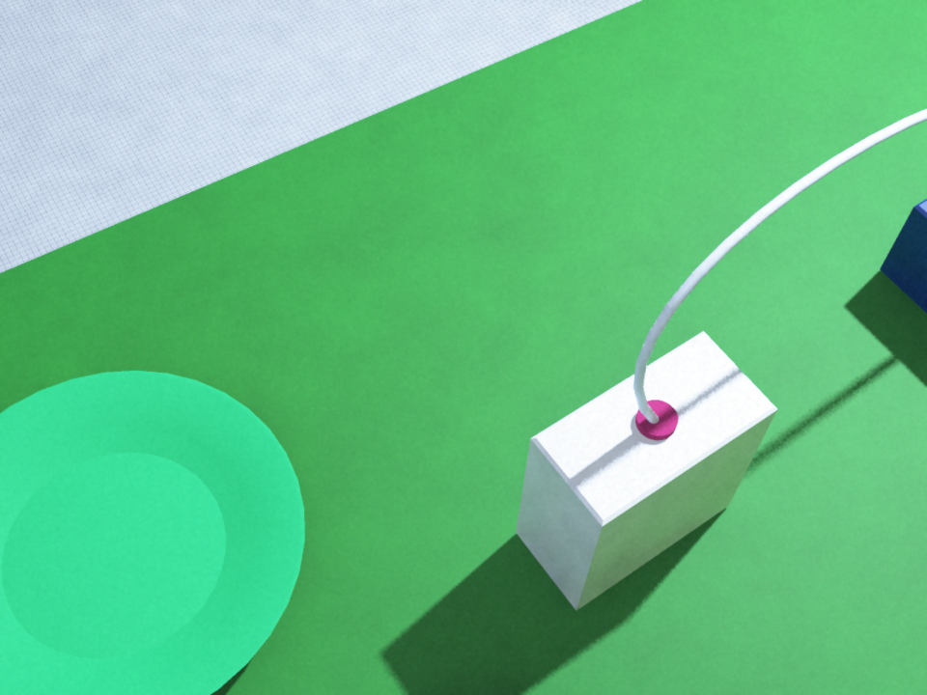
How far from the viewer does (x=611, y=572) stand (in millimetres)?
689

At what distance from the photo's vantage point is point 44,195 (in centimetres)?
190.4

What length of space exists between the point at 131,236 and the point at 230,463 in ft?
0.669

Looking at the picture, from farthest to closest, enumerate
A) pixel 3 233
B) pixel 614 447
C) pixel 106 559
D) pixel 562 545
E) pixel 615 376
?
1. pixel 3 233
2. pixel 615 376
3. pixel 106 559
4. pixel 562 545
5. pixel 614 447

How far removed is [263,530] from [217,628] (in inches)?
2.51

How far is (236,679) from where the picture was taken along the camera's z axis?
681mm

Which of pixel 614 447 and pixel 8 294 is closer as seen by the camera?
pixel 614 447

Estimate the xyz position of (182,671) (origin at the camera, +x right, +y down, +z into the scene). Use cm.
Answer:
(-15.7, 18.1, 66.9)

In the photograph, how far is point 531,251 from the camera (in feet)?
2.785

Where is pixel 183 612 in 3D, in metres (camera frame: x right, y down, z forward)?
(-0.163, 0.154, 0.697)

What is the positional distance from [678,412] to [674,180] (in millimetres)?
300

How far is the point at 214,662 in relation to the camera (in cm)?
66.9

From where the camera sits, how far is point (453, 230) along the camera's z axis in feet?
2.813

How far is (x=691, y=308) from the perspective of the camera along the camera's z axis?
82.6cm

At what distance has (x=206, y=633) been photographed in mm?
686

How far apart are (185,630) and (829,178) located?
559 millimetres

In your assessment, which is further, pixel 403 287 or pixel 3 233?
pixel 3 233
